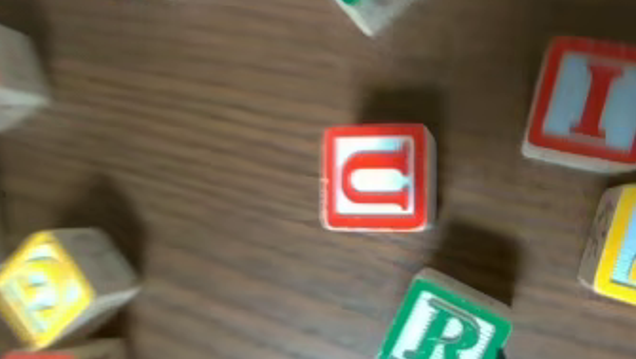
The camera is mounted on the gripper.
**Question:** Has the point at [158, 325] got more than 50 centimeters of space between it and the camera? Reply YES or NO.
**Answer:** NO

**Question:** How far does the point at [517, 78] lie from the point of view of this shot?
**Answer:** 19.8 centimeters

**Question:** Depth estimate for the point at [633, 8], please.
**Answer:** 19.0 centimeters

**Question:** Checking: how far is the point at [287, 190] from my camera right now?
**Answer:** 21.6 centimeters

**Question:** how far away is the point at [196, 312] from the camera in this shot
**Answer:** 22.2 centimeters

